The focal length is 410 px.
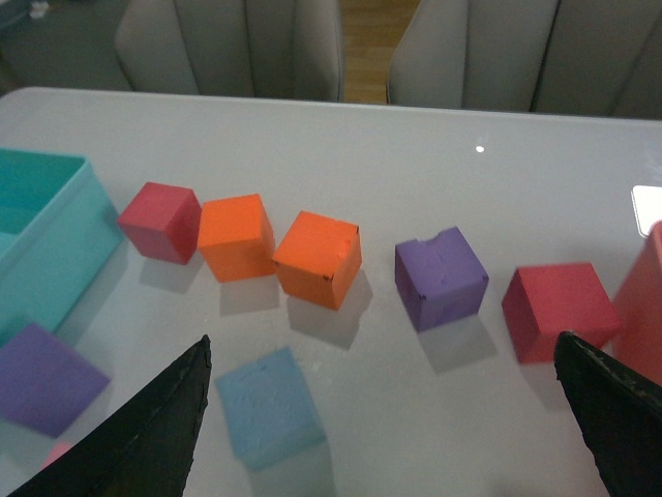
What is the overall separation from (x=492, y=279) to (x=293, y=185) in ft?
0.855

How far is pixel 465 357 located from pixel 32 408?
0.356 meters

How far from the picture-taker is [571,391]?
0.305ft

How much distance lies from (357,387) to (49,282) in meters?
0.314

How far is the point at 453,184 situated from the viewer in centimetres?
48.7

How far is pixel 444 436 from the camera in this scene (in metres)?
0.324

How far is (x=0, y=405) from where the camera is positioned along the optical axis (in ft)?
1.007

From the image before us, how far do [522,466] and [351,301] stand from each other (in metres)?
0.196

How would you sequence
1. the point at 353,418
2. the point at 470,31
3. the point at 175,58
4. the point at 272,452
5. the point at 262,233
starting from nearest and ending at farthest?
the point at 272,452, the point at 353,418, the point at 262,233, the point at 470,31, the point at 175,58

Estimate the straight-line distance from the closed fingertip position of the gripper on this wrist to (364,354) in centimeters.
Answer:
28.3

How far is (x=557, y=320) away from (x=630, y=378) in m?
0.251

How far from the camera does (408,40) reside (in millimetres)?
654

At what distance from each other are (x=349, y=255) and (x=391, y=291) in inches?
2.57

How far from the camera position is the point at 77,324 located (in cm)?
42.7

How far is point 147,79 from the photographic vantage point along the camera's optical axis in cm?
86.0

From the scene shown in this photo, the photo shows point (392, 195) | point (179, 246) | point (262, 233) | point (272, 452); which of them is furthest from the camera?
point (392, 195)

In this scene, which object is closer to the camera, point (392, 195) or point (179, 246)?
point (179, 246)

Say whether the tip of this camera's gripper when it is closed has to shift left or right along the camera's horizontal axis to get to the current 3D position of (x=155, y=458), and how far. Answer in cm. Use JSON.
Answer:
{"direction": "left", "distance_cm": 4.0}

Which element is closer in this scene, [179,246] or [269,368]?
[269,368]

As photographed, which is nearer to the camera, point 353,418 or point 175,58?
point 353,418

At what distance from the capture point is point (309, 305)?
16.17 inches

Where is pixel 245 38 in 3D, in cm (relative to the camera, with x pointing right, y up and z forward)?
(-17.2, 42.9, 81.7)

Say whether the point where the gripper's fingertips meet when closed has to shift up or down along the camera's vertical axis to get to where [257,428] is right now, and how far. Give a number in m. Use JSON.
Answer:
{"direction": "down", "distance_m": 0.096}

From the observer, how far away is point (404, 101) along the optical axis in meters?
0.679

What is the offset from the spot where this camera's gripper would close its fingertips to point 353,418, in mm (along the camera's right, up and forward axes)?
(10, -115, 241)

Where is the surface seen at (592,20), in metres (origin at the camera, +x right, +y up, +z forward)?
(0.403, 0.361, 0.631)

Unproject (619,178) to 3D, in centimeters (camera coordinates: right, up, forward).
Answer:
(32.6, 8.5, 46.4)
